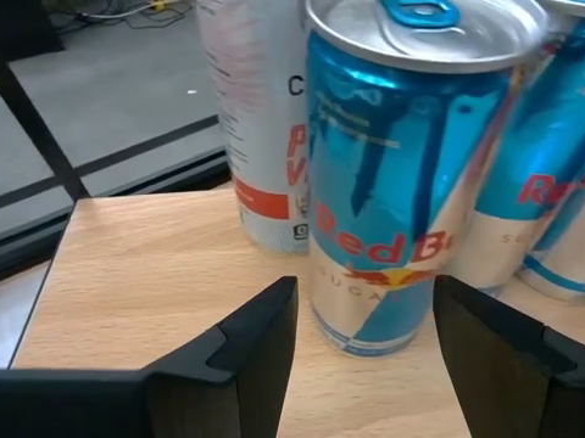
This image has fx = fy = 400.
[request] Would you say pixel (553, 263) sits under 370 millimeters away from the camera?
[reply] yes
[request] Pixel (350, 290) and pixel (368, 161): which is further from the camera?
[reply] pixel (350, 290)
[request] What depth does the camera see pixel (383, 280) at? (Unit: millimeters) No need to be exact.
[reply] 124 millimeters
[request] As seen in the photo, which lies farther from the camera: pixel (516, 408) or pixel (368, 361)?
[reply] pixel (368, 361)
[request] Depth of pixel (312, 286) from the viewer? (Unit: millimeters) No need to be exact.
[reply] 158 millimeters
